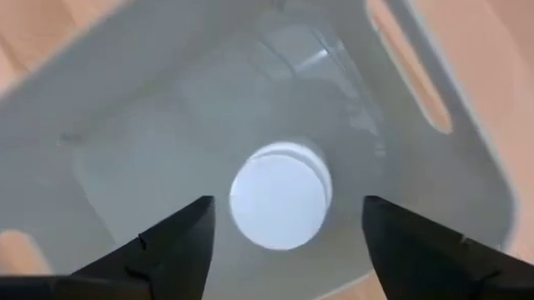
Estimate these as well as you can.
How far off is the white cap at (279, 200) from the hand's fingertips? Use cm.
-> 0.5 centimetres
